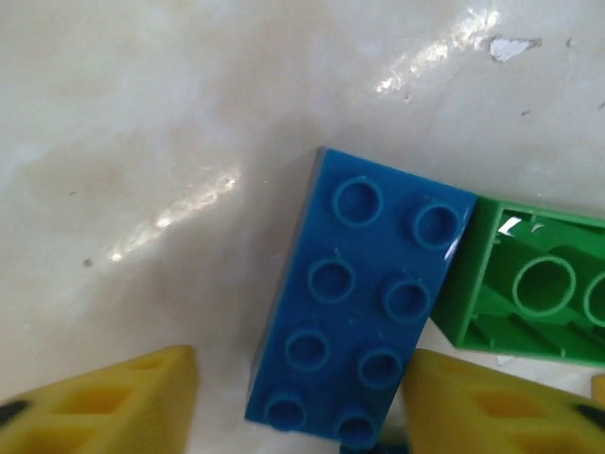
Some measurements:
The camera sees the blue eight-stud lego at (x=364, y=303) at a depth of 7.5 cm.
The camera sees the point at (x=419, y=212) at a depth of 6.9 cm.
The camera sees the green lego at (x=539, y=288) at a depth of 8.1 cm.
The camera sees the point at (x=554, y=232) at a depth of 8.8 cm.
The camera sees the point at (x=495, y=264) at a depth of 8.1 cm.
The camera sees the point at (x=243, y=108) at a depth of 8.6 cm.
